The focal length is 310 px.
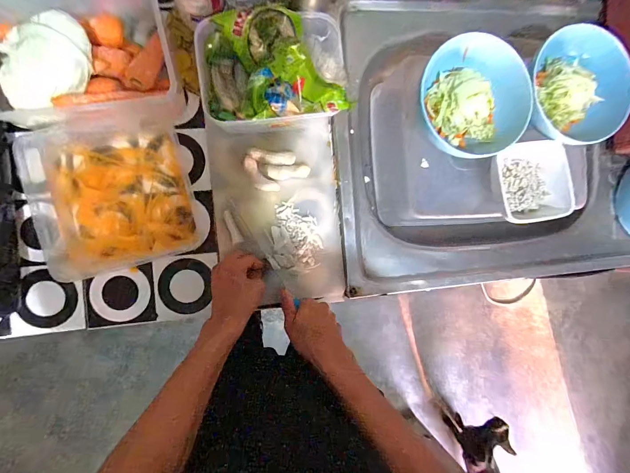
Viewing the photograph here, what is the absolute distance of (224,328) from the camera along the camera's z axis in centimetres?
39.9

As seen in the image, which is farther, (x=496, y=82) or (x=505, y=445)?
(x=505, y=445)

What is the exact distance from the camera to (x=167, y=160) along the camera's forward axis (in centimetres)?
47.6

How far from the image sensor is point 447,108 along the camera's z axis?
0.46m

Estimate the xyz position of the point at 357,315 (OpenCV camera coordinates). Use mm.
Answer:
(183, 340, 1352)

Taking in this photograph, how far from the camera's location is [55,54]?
36.4 cm

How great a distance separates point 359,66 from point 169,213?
385mm

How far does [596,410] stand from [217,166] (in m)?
2.05

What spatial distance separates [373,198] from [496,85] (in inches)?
10.40

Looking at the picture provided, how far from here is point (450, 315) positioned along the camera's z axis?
1412mm

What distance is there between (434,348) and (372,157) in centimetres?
112.3

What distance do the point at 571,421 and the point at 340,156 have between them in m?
1.92

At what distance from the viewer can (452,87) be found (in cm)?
45.8

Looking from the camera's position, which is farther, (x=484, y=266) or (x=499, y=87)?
(x=484, y=266)

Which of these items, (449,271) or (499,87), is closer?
(499,87)

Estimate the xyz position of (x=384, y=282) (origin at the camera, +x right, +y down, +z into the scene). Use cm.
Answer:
(11.8, 7.7, 52.8)

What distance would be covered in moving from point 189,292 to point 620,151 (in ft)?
2.53

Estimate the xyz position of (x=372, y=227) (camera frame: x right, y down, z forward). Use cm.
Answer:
(9.7, -1.5, 53.3)

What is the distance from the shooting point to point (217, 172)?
1.651 ft

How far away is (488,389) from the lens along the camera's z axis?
1481 mm

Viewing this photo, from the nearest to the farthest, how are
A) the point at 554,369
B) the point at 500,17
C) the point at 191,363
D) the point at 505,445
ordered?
the point at 191,363 → the point at 500,17 → the point at 505,445 → the point at 554,369

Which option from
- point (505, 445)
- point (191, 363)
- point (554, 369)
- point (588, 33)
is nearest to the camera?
point (191, 363)

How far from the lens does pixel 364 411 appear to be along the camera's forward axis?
368 mm
